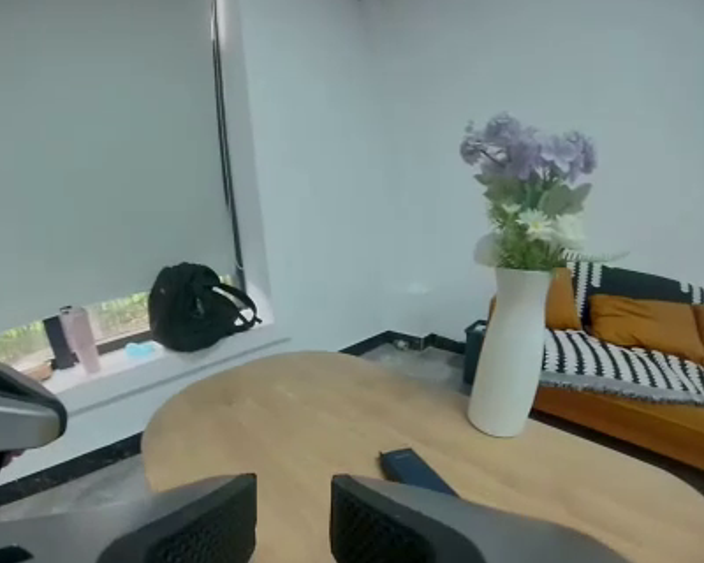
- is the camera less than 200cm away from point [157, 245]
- Yes
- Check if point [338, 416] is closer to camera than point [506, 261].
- No
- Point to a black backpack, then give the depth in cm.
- [198, 307], 83cm
